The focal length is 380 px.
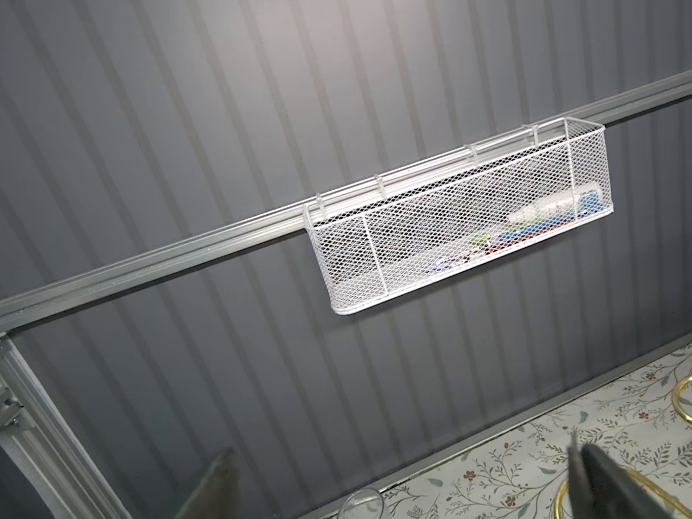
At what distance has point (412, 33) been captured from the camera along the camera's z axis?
0.495m

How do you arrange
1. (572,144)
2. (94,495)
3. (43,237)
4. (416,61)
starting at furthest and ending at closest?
(94,495) > (43,237) > (416,61) > (572,144)

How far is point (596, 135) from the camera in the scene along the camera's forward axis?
1.416 ft

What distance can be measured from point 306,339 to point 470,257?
0.286 meters

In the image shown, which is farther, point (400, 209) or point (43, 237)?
point (43, 237)

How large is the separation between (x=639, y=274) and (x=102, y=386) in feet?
2.920

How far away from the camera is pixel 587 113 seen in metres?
0.520

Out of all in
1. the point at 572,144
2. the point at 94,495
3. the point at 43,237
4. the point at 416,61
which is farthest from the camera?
the point at 94,495

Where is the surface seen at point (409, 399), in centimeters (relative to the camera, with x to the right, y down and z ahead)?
(11.5, 22.6, 66.3)

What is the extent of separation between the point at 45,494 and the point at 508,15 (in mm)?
872

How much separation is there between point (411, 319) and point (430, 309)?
0.116 ft

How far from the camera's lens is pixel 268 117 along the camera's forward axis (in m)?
0.515

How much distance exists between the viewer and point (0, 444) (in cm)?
55.7

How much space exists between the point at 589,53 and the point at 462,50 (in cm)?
20.4

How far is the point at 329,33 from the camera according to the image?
0.489 m

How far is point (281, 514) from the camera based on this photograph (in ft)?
2.300

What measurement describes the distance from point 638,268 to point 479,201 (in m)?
0.406

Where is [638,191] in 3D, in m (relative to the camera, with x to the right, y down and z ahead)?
(0.509, -0.110, 0.591)

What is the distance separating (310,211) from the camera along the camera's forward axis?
0.532 meters

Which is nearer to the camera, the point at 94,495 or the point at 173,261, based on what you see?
the point at 173,261

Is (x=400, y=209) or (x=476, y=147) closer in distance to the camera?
(x=400, y=209)

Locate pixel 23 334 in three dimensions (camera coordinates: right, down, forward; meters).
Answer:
(-0.407, 0.089, 0.569)

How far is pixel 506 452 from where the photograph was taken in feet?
2.025
